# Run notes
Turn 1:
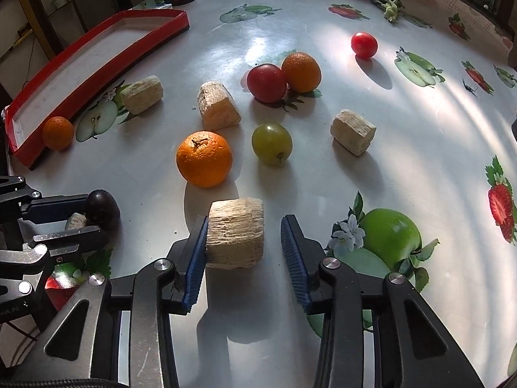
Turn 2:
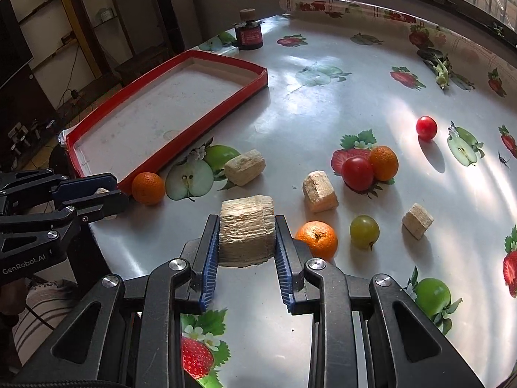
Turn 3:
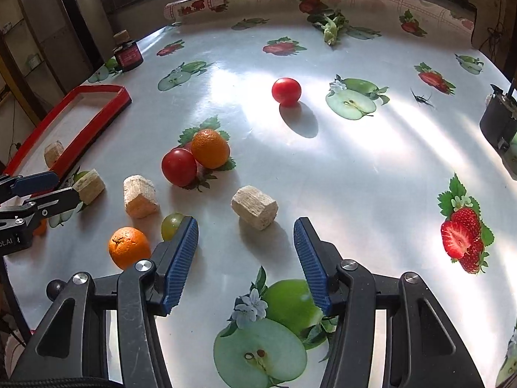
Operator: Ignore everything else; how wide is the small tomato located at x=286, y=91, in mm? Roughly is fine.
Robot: 33 mm
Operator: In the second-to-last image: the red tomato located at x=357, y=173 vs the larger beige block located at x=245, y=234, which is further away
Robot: The red tomato
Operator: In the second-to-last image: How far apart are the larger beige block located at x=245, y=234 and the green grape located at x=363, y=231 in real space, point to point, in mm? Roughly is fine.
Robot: 114 mm
